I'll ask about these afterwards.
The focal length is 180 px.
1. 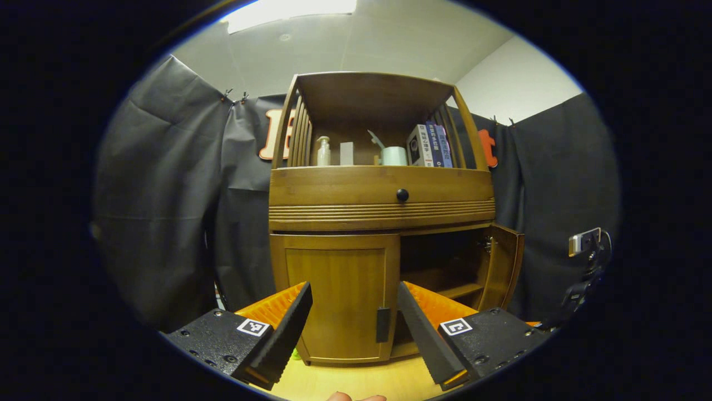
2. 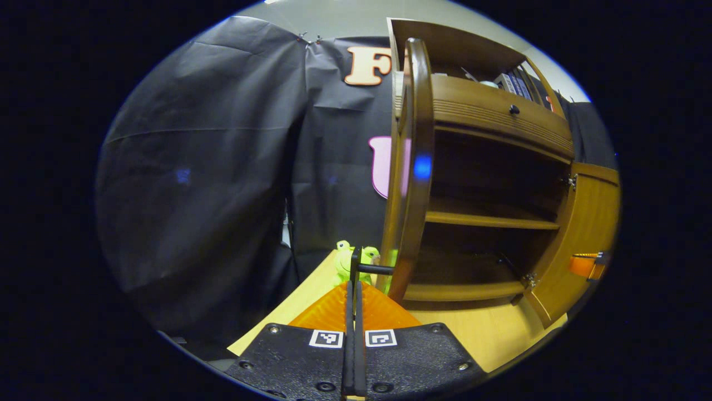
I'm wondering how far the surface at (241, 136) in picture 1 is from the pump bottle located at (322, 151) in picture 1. Approximately 50.1 cm
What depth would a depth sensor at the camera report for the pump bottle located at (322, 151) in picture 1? Approximately 58.9 cm
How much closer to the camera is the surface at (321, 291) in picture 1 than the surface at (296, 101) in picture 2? 22.3 cm
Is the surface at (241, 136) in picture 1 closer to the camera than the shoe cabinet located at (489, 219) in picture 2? Nope
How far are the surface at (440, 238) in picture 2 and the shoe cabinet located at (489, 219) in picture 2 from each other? Approximately 33.4 cm
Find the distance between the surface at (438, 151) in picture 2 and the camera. Approximately 59.1 cm
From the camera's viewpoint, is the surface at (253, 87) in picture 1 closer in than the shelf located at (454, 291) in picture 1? Nope
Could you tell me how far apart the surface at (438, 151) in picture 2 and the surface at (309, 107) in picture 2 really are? Approximately 54.9 cm
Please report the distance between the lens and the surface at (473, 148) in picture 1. Approximately 40.3 cm
